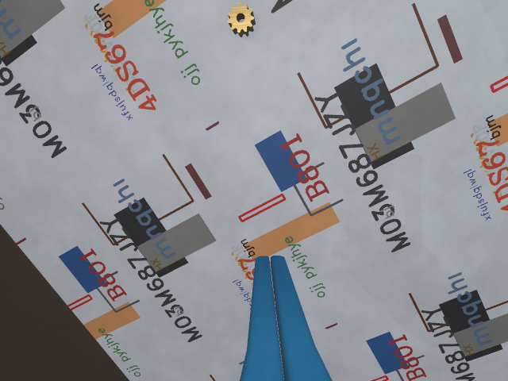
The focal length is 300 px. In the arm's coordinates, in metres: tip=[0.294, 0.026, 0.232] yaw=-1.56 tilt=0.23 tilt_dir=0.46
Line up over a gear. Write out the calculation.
Gear: pixel (239, 16)
Where the gripper would land: (273, 162)
Gap right in the picture ≈ -0.034 m
Gap up in the picture ≈ 0.146 m
Picture right, in the arm's axes = (cos(yaw), sin(yaw)) = (cos(-1.56), sin(-1.56)) = (0.011, -1.000)
Picture up, in the arm's axes = (-sin(yaw), cos(yaw)) = (1.000, 0.011)
Move = gap right * picture right + gap up * picture up = -0.034 * (0.011, -1.000) + 0.146 * (1.000, 0.011) = (0.146, 0.036) m
Target = tip + move = (0.294, 0.026) + (0.146, 0.036) = (0.440, 0.062) m
Distance to move = sqrt(0.146^2 + 0.036^2) = 0.150 m
Lined up to begin with (within 0.02 m)? 0.150 >= 0.02, so no
